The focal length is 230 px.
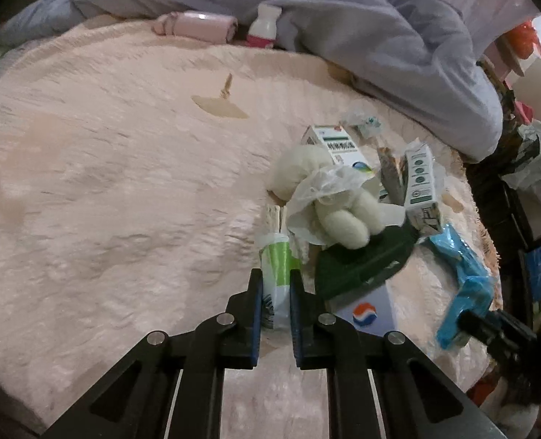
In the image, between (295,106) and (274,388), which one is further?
(295,106)

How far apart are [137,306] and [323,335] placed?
4.58 inches

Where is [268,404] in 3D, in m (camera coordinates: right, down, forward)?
(-0.002, 0.121, 0.112)

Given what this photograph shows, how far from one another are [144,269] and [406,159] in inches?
11.41

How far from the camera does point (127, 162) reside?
166mm

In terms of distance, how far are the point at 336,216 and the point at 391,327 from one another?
0.274 ft

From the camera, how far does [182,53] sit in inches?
9.94

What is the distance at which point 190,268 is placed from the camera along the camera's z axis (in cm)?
14.6

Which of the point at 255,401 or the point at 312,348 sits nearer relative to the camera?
the point at 312,348

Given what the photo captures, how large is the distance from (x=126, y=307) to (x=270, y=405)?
114 mm

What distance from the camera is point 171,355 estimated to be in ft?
0.200

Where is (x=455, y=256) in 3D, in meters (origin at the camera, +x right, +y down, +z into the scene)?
(0.217, 0.043, 0.197)

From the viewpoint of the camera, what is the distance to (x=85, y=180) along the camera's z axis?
0.142 metres

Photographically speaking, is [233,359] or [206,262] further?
[206,262]

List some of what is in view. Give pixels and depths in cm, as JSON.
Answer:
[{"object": "stuffed toy", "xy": [336, 207], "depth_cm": 12.8}, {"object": "green-and-white packet", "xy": [276, 273], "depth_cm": 10.8}, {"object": "pink bedspread", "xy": [112, 188], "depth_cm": 15.0}, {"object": "dark green pouch", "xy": [362, 262], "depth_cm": 12.4}]

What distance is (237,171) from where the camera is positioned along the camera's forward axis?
20.2 cm

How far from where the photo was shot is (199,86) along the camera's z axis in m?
0.243

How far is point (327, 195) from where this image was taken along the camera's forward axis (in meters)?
0.128
